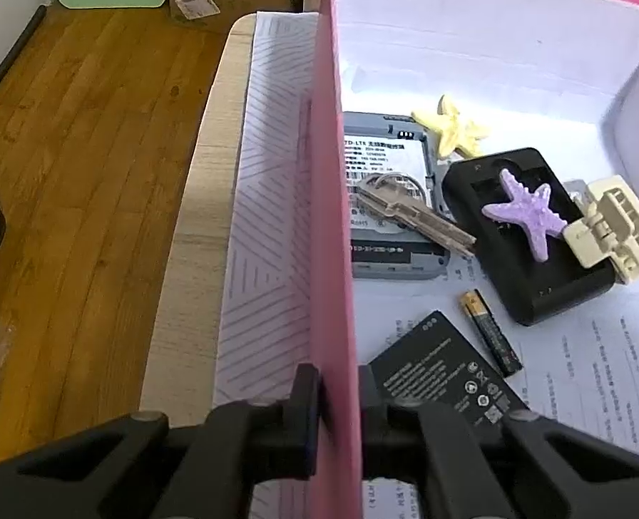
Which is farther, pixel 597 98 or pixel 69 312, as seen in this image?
pixel 69 312

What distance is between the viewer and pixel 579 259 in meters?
0.24

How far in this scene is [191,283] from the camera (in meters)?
0.24

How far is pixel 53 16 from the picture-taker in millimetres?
1402

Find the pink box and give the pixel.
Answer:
(333, 212)

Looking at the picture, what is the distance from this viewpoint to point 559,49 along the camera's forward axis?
266 millimetres

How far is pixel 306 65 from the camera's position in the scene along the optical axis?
0.32m

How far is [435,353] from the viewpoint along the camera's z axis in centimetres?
22.3

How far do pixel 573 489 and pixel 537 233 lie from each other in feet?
0.64

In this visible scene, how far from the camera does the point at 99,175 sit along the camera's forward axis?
111.6cm

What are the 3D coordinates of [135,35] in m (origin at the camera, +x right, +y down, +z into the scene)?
(-0.519, -0.628, 1.357)

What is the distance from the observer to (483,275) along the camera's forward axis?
251 mm

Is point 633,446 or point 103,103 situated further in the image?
point 103,103

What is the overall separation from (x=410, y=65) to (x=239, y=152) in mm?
107

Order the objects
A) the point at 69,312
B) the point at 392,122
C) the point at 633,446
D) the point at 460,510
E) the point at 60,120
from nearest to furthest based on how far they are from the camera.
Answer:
the point at 460,510
the point at 633,446
the point at 392,122
the point at 69,312
the point at 60,120

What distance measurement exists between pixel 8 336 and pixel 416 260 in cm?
95.7

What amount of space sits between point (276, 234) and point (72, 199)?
0.98 metres

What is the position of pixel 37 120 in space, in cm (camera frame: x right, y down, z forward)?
(-71.0, -34.8, 118.9)
